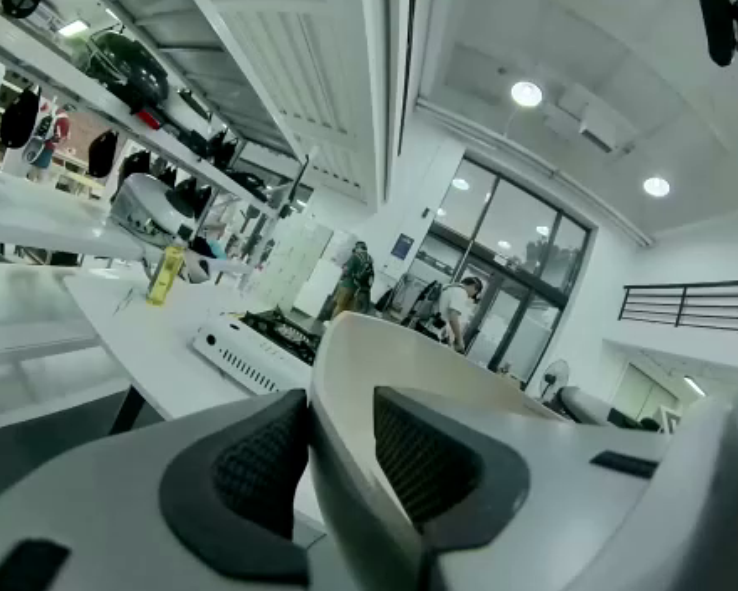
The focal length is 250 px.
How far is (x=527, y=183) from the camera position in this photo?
436.3 cm

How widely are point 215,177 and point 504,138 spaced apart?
4.81m

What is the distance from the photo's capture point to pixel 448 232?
179.46 inches

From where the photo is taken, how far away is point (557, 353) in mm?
4739

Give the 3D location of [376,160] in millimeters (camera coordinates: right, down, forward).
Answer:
(115, -1541, 2667)

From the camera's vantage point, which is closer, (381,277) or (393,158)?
(393,158)

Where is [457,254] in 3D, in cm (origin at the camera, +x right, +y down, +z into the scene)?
(165.0, -74.5, 462.3)

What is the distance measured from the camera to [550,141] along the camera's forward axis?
143.87 inches

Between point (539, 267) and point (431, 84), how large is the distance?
4.00m

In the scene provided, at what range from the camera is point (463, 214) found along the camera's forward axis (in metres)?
4.56

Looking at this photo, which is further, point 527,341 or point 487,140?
point 527,341

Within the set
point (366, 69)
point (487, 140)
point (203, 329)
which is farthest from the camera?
point (487, 140)

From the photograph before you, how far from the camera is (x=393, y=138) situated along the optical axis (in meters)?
2.49

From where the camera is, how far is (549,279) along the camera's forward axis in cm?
474.4

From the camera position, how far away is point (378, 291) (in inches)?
176.69

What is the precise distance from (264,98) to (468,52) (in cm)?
400.5

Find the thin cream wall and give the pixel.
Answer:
[359, 383]

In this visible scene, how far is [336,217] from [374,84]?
9.289 ft
